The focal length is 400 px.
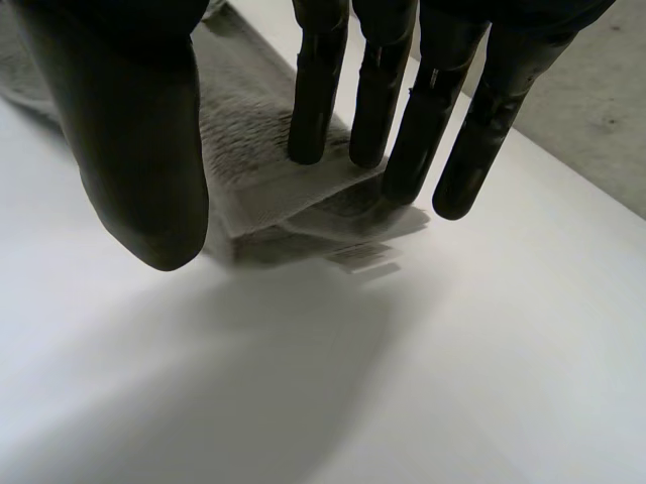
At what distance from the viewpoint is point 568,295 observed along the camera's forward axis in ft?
0.942

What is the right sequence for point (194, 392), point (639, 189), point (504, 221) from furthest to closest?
point (639, 189), point (504, 221), point (194, 392)

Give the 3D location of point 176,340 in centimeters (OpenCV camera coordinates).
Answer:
(-5.7, 4.0, 15.7)

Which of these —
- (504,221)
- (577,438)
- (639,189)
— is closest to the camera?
(577,438)

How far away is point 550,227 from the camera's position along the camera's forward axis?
1.226 feet

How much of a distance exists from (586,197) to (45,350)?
587 mm

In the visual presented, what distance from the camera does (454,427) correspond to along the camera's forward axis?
7.06 inches

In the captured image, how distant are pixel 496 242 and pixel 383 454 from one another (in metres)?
0.198

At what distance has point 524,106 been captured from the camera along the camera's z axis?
1.991ft

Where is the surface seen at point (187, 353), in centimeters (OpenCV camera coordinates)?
(-5.2, 4.5, 15.5)

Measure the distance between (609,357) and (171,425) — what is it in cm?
26.8

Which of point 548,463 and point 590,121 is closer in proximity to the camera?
point 548,463

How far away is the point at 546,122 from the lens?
59.3 cm

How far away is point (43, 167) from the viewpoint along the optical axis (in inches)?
7.54

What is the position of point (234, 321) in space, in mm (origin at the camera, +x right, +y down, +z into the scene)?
(-37, 36, 173)

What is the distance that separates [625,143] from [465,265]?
1.470 feet

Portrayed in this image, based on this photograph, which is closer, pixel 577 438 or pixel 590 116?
pixel 577 438

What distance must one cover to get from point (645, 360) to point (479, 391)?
0.165m

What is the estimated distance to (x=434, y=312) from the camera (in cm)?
22.2

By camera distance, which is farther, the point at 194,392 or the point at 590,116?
the point at 590,116

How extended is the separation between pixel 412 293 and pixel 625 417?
143mm

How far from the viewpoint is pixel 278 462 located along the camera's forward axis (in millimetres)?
141

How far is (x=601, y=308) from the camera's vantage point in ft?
0.968
